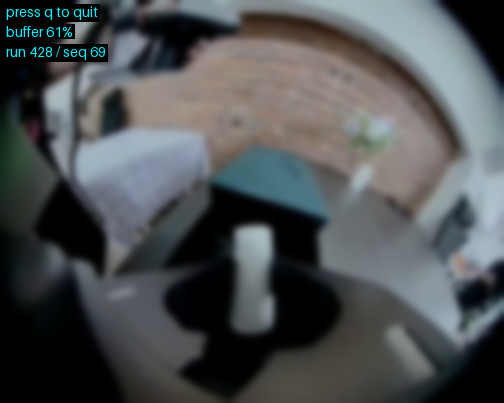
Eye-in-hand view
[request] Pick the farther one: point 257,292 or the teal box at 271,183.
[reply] the teal box at 271,183
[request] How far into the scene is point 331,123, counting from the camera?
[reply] 42.6 centimeters
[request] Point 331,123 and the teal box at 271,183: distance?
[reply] 53.5 centimeters
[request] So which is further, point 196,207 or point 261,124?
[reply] point 261,124
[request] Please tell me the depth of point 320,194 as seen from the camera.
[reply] 15.8 centimeters
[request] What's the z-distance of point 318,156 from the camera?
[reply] 53.1 centimeters
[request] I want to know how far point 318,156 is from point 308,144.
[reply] 8.3 centimeters
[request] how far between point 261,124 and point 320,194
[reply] 50.6 centimeters
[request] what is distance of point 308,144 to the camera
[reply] 51.2 centimeters
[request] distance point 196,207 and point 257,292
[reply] 16.7 centimeters
